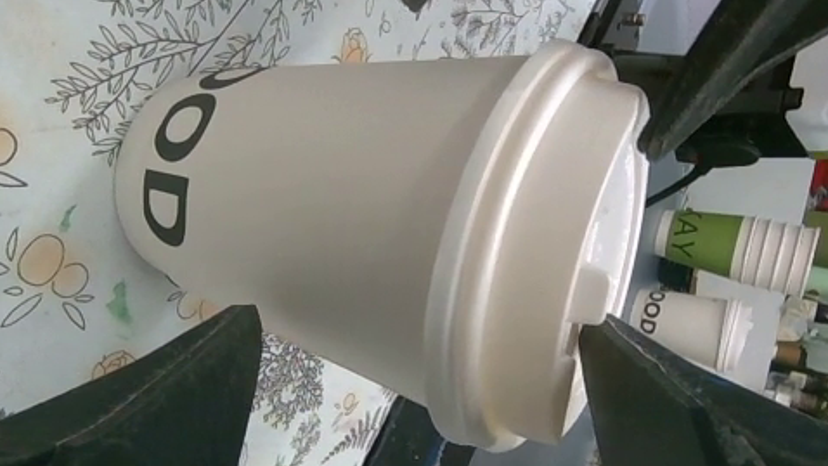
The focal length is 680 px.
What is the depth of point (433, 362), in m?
0.122
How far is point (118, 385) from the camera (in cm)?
9.7
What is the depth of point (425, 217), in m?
0.123
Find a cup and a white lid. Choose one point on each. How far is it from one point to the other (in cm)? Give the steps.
Cup: at (426, 222), depth ~ 12.3 cm
White lid: at (541, 234), depth ~ 11.5 cm
Difference across the image ~ 1.9 cm
Depth difference = 12.3 - 11.5 = 0.8 cm
Total distance = sqrt(difference across the image**2 + depth difference**2) = sqrt(1.9**2 + 0.8**2) = 2.1 cm
